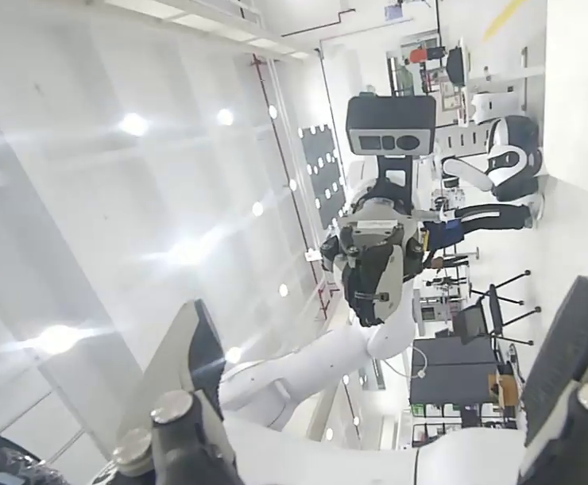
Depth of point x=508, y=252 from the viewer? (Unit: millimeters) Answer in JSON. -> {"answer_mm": 3746}
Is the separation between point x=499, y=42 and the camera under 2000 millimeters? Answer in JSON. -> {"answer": false}
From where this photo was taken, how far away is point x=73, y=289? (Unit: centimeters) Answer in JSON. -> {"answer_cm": 502.2}
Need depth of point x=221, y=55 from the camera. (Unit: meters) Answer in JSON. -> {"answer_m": 7.240}
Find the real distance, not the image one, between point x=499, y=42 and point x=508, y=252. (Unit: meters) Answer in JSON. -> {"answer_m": 2.206}
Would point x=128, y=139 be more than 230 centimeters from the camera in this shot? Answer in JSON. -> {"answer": true}
